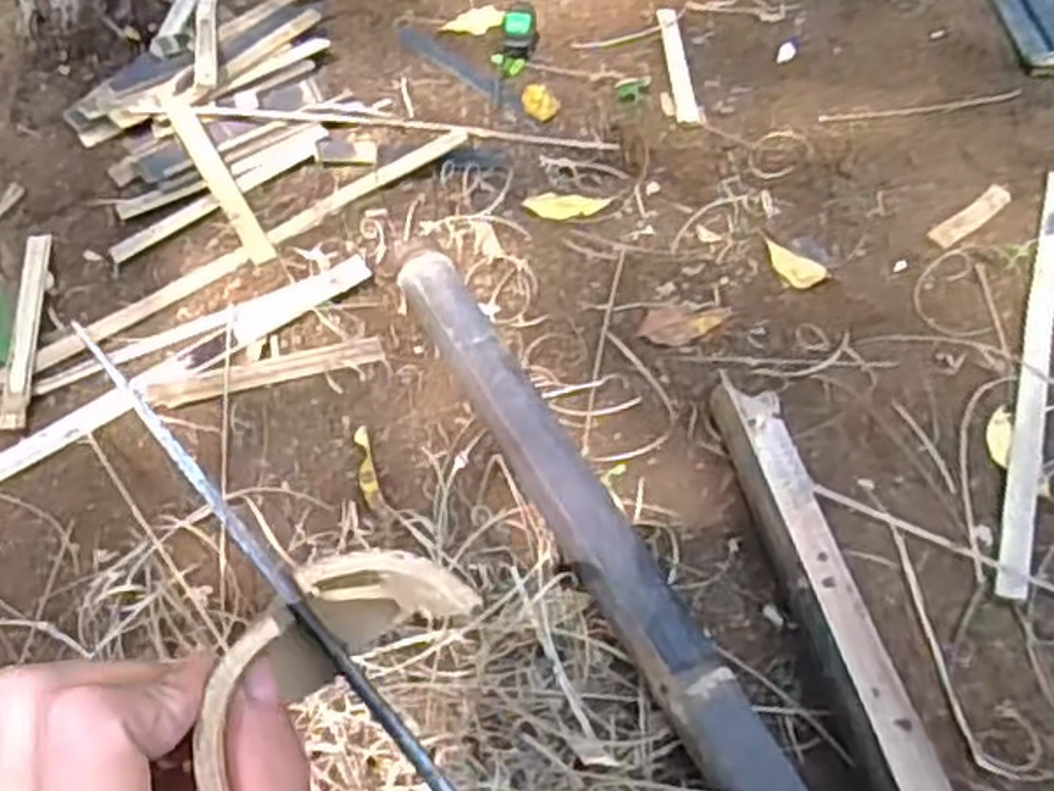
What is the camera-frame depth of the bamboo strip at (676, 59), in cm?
140.2
